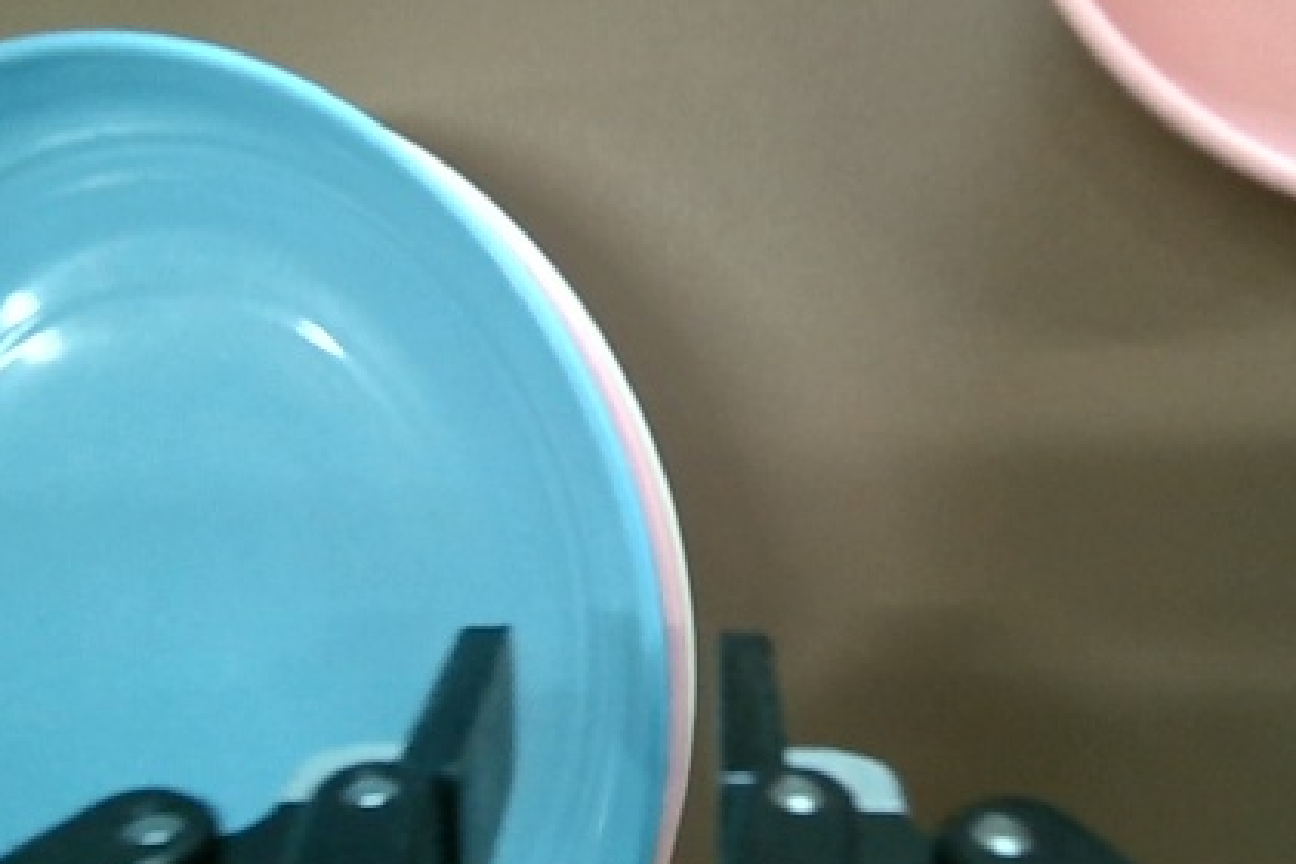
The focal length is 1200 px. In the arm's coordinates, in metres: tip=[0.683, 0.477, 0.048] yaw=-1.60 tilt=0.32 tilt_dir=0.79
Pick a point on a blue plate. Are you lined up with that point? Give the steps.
Blue plate: pixel (143, 411)
Spot straight below the gripper: (651, 675)
Offset right in the picture ≈ -0.104 m
Offset up in the picture ≈ 0.040 m
Picture right, in the arm's axes = (cos(yaw), sin(yaw)) = (cos(-1.60), sin(-1.60)) = (-0.029, -1.000)
Picture up, in the arm's axes = (-sin(yaw), cos(yaw)) = (1.000, -0.029)
Move = offset right · picture right + offset up · picture up = -0.104 · (-0.029, -1.000) + 0.040 · (1.000, -0.029) = (0.043, 0.103) m
New position = tip + move = (0.683, 0.477) + (0.043, 0.103) = (0.726, 0.580) m
Distance to move = √(0.043² + 0.103²) = 0.112 m
Lined up (within 0.02 m)? 0.112 ≥ 0.02, so no
